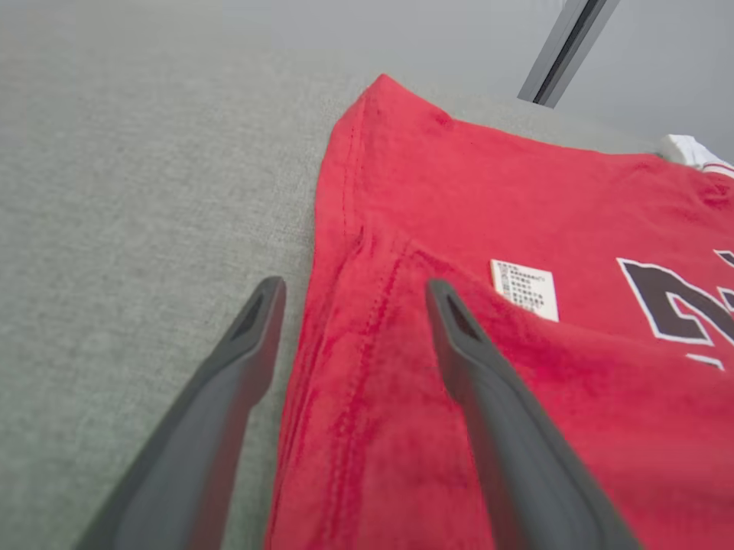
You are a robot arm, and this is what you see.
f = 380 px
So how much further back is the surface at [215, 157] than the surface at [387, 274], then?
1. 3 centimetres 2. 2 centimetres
1.
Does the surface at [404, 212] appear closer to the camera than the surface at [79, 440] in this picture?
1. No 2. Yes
1.
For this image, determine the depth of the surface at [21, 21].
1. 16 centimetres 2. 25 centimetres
2.
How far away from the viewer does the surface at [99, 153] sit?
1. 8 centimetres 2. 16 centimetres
2.
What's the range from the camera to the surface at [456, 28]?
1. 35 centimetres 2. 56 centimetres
2.
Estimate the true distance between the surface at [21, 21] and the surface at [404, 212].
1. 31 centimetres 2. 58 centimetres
1.
